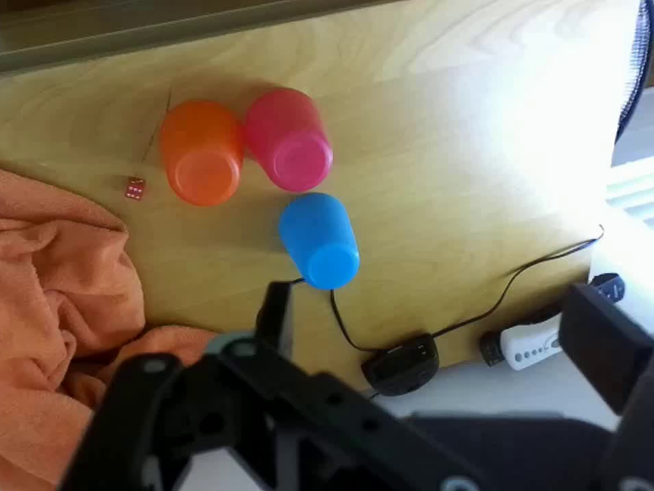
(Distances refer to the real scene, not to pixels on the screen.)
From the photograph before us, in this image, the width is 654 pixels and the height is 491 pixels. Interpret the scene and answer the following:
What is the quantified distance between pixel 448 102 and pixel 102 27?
33.5 centimetres

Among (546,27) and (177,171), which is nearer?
(177,171)

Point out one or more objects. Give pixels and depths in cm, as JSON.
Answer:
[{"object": "pink cup", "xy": [290, 142], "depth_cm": 39.1}]

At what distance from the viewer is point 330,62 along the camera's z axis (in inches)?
17.83

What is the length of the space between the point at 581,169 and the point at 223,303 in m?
0.440

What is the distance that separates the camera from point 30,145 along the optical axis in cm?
43.4

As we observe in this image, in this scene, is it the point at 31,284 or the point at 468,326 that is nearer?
the point at 31,284

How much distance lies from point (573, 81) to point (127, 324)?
52.9 centimetres

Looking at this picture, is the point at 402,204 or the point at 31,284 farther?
the point at 402,204

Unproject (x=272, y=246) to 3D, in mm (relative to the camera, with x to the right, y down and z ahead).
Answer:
(-59, 1, 543)

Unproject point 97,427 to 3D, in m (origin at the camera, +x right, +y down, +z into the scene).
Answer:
(-0.041, 0.032, 0.089)

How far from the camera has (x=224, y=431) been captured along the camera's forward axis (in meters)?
0.115

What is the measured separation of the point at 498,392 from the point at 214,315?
0.377 meters

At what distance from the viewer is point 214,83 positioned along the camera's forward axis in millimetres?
441

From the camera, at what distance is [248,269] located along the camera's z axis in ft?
1.810

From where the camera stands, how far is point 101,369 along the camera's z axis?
0.535 metres

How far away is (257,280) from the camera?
0.562m

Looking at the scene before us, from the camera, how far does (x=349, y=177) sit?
51.9 cm
